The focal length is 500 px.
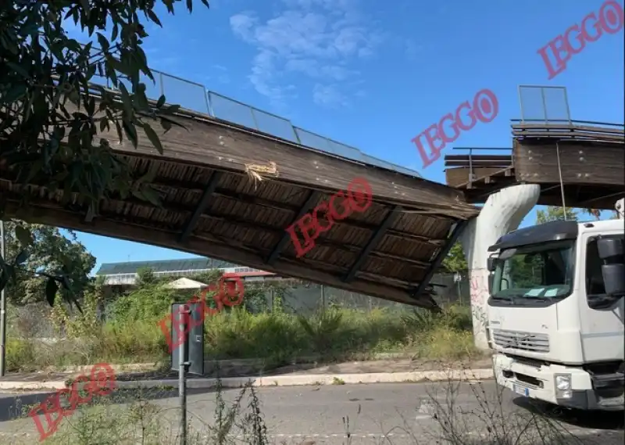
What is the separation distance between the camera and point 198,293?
1688cm

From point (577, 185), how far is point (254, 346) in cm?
898

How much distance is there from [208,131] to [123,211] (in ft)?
8.78

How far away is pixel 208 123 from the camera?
9.64 meters

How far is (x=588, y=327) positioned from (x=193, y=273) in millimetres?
25624

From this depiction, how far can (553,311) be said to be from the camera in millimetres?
5906

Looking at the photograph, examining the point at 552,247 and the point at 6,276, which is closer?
the point at 6,276

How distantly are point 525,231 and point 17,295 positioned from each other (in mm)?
24461

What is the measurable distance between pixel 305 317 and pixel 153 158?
8076 mm

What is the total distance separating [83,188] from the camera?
2352 mm

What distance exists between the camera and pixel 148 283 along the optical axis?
19453mm

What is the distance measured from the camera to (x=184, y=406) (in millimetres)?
4504

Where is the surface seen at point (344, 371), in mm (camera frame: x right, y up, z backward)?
(715, -3355, -11344)

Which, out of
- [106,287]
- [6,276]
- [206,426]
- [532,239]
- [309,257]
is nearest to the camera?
[6,276]

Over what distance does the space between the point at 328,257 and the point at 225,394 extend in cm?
414

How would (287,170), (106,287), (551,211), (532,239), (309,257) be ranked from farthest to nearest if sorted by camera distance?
(551,211) → (106,287) → (309,257) → (287,170) → (532,239)

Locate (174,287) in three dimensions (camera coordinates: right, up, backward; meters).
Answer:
(-4.92, -2.32, -17.92)

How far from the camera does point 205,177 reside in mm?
10195

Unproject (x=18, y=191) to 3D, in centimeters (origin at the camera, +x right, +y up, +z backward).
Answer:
(-159, 16, -271)

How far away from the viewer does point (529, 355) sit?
6.25 m

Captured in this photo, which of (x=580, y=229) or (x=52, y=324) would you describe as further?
(x=52, y=324)

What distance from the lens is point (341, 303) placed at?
17.6m
